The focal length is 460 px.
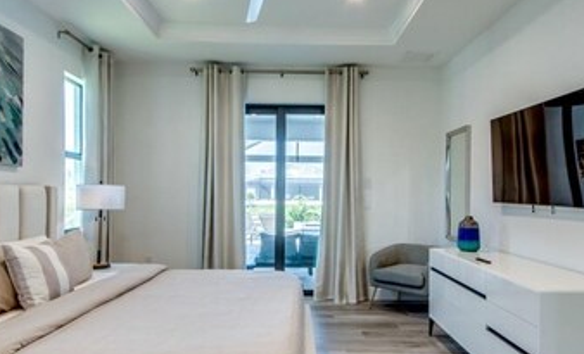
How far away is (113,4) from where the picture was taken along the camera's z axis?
355cm

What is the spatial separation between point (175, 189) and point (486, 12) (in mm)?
3677

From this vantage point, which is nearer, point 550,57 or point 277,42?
point 550,57

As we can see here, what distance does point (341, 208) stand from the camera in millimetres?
5150

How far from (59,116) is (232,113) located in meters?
1.77

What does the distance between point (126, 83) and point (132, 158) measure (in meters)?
0.86

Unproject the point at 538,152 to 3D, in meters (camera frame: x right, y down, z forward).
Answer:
(1.62, -0.16, 2.95)

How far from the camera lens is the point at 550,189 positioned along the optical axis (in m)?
2.83

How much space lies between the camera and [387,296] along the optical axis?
5.21 metres

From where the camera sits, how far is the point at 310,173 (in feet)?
17.7

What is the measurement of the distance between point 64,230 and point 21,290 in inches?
71.5

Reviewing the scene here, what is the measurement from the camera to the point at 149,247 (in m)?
5.33

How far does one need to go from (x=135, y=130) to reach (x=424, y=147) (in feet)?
11.0

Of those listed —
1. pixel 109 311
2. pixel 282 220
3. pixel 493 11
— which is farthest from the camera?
pixel 282 220

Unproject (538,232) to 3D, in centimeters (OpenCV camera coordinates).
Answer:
(173, 38, 316)

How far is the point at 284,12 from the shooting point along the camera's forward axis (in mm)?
4055

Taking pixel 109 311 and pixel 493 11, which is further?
pixel 493 11

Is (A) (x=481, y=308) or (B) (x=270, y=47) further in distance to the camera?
(B) (x=270, y=47)

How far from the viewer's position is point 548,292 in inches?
88.2

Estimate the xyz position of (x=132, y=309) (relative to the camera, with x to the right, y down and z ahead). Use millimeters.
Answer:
(-802, 669, 2387)

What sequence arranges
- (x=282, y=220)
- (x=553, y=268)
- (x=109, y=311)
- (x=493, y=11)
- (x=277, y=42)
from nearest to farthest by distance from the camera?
1. (x=109, y=311)
2. (x=553, y=268)
3. (x=493, y=11)
4. (x=277, y=42)
5. (x=282, y=220)

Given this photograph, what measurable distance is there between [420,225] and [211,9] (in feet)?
10.7

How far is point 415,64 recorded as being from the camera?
521 centimetres
